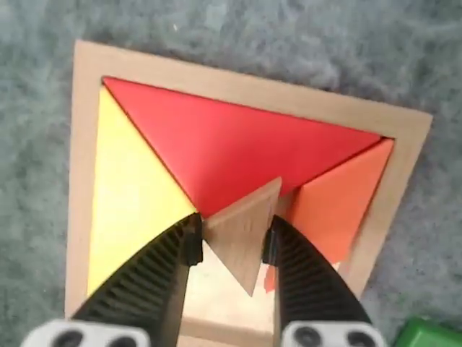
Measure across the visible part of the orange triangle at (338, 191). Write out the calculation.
Actual span ≈ 2.3 cm
Edges: (313, 180), (368, 204)
Span in pixels = √((368 − 313)² + (204 − 180)²) = 60 px
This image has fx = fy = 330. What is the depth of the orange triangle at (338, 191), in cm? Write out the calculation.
Distance = focal length × actual span ÷ span in pixels = 330 × 2.3 ÷ 60 = 12.6 cm
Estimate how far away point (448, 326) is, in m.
0.15
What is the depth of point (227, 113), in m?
0.12
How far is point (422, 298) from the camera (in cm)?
14.4
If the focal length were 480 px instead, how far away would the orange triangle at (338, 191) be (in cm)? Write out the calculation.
Distance = focal length × actual span ÷ span in pixels = 480 × 2.3 ÷ 60 = 18.4 cm
